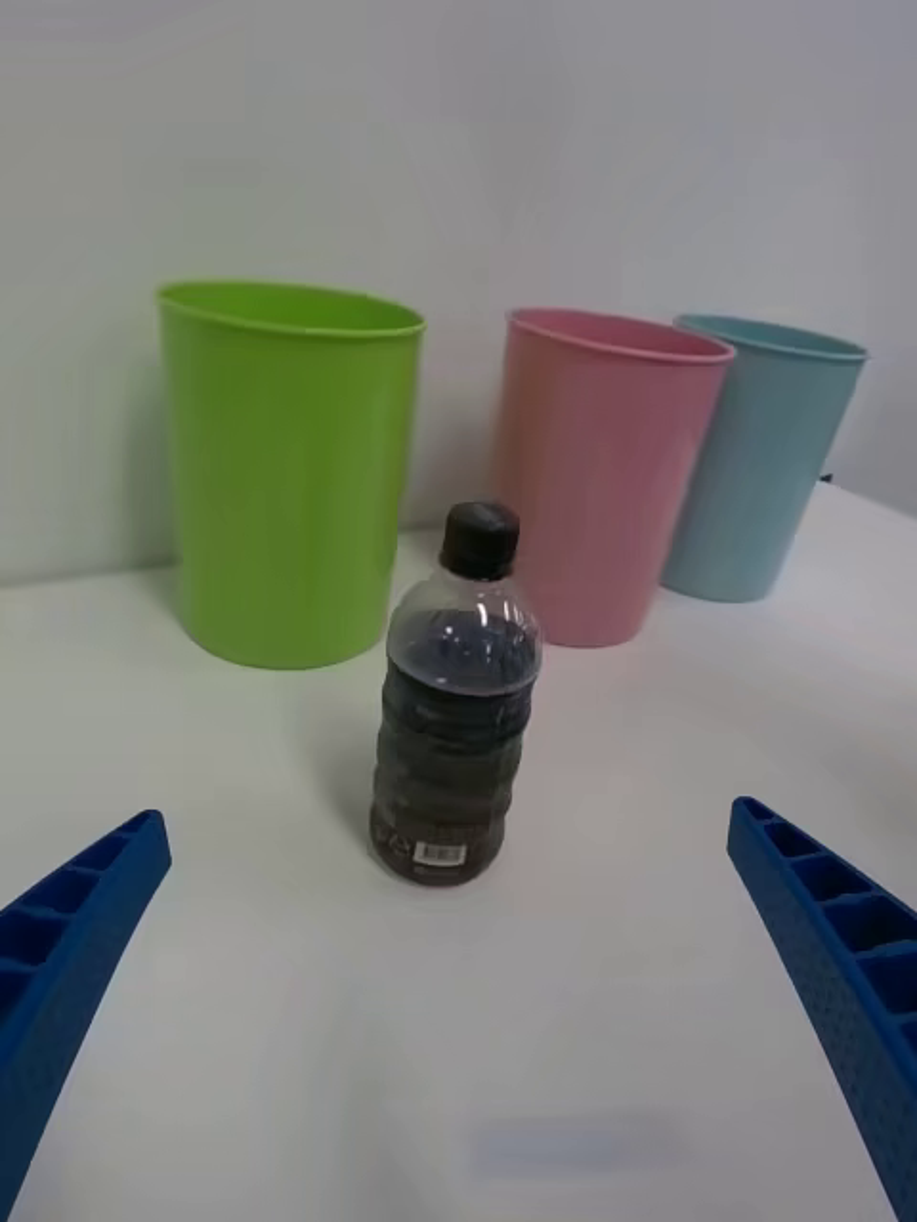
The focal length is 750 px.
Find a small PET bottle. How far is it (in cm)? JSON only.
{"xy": [453, 695], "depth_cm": 30.7}
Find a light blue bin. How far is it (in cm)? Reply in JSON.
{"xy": [761, 455], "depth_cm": 60.6}
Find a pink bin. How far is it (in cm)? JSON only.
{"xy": [604, 472], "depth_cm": 50.6}
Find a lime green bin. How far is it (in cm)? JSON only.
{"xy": [293, 468], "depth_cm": 43.5}
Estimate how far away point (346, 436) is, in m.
0.43
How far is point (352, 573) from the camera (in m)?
0.49
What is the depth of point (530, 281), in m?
0.65
